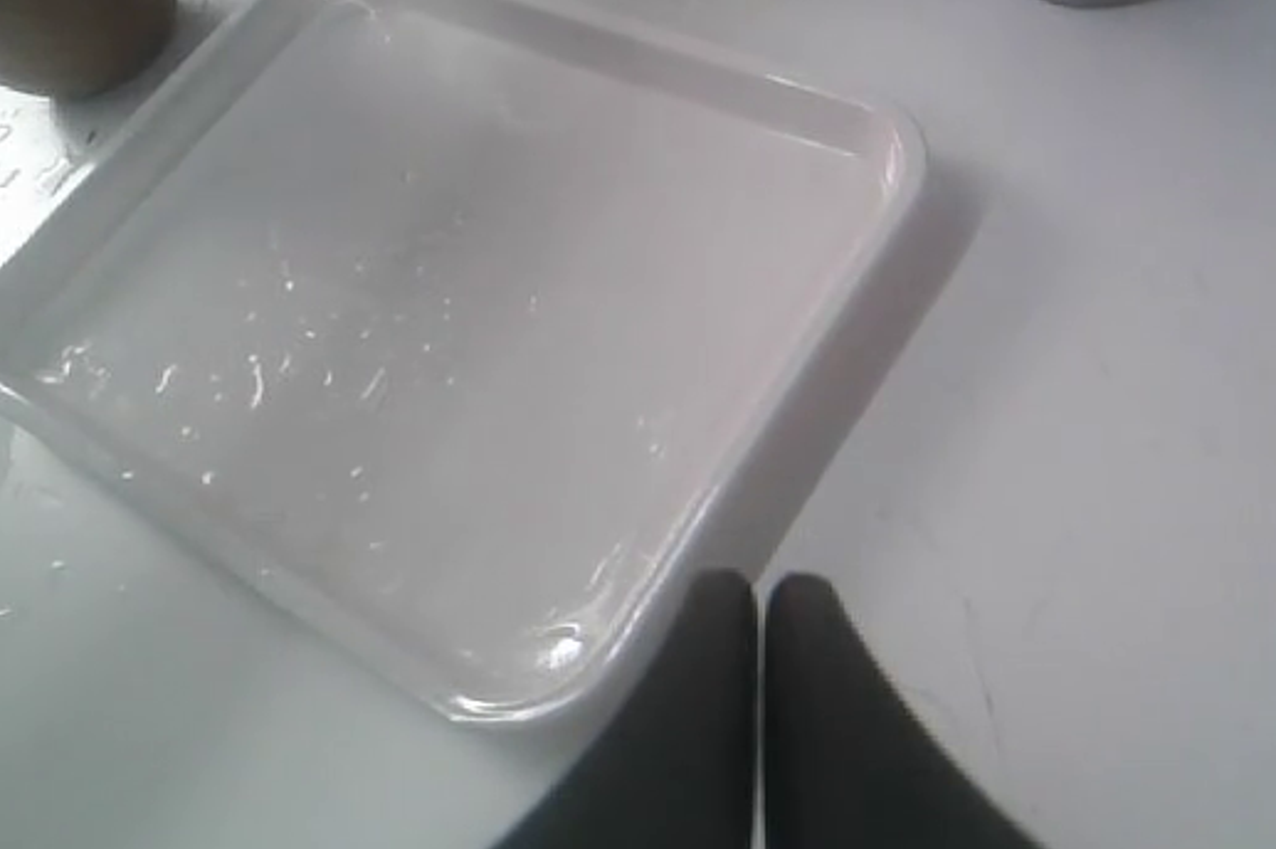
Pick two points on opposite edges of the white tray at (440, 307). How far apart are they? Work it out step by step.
Real size ≈ 18.2 cm
Edge pixels: (261, 593), (631, 27)
Size in pixels = √((631 - 261)² + (593 - 27)²) = 676 px
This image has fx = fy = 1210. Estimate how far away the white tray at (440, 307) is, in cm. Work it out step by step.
Distance = focal length × real size / size in pixels = 1210 × 18.2 / 676 = 32.6 cm
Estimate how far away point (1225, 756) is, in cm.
22.1
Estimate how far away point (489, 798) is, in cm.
25.1
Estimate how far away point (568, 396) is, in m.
0.299
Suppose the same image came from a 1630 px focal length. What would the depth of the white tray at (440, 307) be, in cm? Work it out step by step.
Distance = focal length × real size / size in pixels = 1630 × 18.2 / 676 = 43.9 cm
